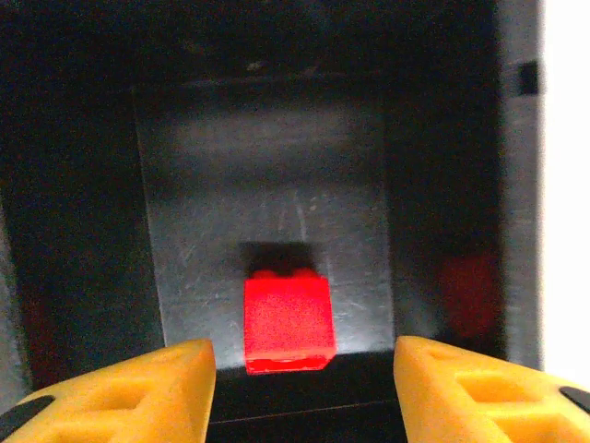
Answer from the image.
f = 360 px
[request] In a straight line, how far is the red lego at x=288, y=318 from the fingertips?
[reply] About 3.4 centimetres
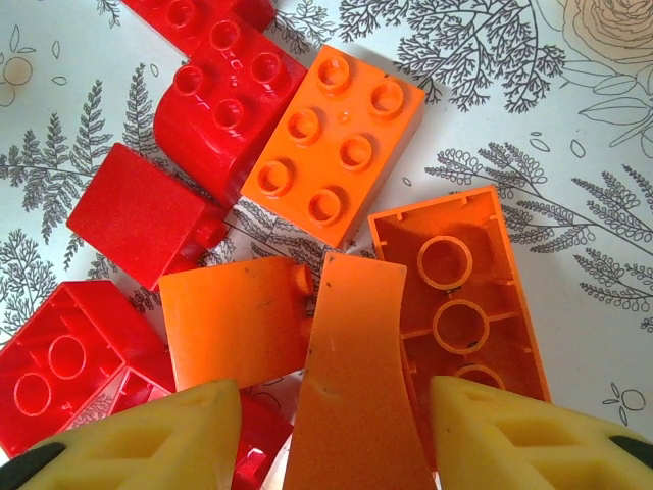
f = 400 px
[request] In a straight line, how far is the orange brick at x=352, y=378 from the fingertips?
[reply] About 0.8 centimetres
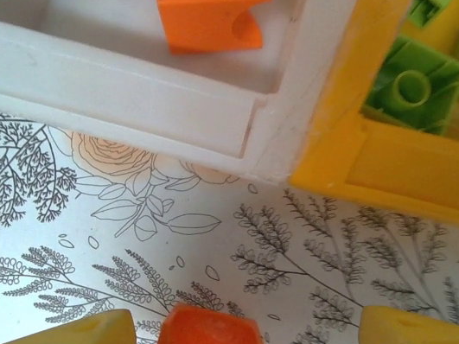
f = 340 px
[request] In a straight line, how far is the orange-yellow bin at x=414, y=174 from the fingertips?
[reply] About 6.5 centimetres
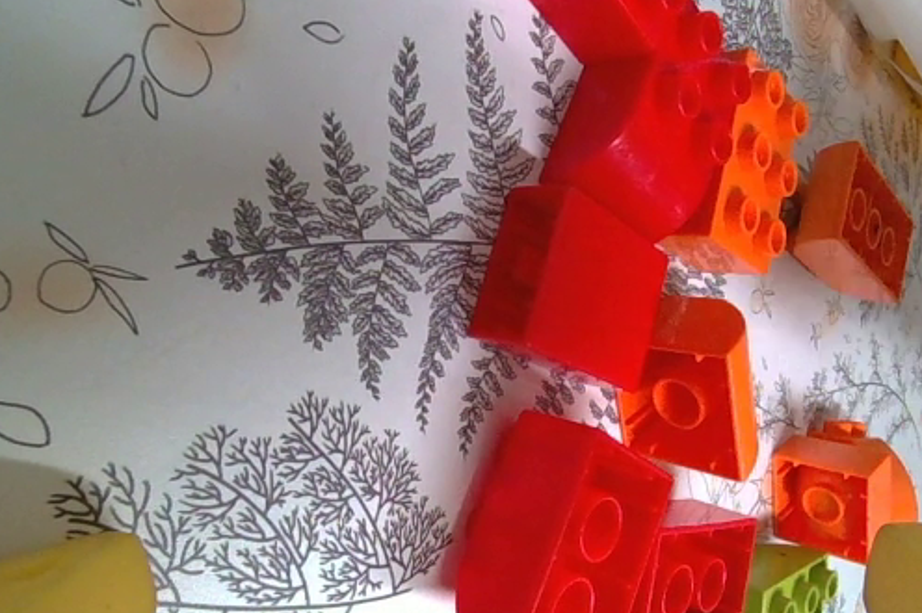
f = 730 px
[request] In a straight line, how far is the red brick at x=564, y=576 from the fingertips?
[reply] About 4.5 centimetres
